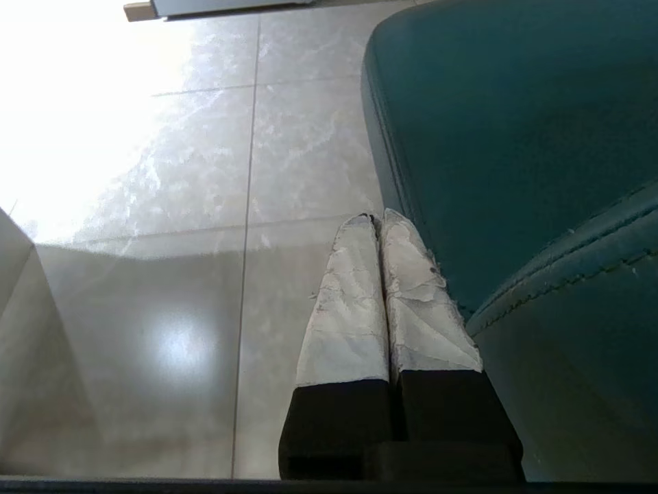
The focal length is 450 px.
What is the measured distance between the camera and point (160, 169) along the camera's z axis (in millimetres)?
1092

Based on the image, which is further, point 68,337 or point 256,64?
point 256,64

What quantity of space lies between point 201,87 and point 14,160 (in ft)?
1.693

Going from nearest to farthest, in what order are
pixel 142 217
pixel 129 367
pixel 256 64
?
pixel 129 367 < pixel 142 217 < pixel 256 64

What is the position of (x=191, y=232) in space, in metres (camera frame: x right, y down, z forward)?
(-0.299, -0.031, 0.973)

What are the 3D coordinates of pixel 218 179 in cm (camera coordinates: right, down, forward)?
(-26.4, -16.1, 106.6)

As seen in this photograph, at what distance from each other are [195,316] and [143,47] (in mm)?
1013

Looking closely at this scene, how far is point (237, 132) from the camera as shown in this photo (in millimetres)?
1164

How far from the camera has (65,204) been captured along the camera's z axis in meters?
1.036

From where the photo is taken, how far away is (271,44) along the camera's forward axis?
4.609 feet

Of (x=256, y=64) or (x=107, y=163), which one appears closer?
(x=107, y=163)

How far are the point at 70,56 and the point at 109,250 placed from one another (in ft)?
2.741

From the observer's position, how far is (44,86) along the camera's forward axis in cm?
132.0

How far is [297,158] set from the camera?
109.7cm

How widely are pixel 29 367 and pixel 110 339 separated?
0.476 ft

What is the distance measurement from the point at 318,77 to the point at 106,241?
73.4cm

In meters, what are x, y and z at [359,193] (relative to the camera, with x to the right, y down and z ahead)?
(0.069, -0.121, 1.023)

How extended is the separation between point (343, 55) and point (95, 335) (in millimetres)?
1023

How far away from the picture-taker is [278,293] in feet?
2.874

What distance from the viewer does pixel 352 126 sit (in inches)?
45.57

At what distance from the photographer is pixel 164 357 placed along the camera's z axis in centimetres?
80.5

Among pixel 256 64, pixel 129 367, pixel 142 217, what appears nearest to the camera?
pixel 129 367

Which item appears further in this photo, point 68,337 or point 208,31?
point 208,31
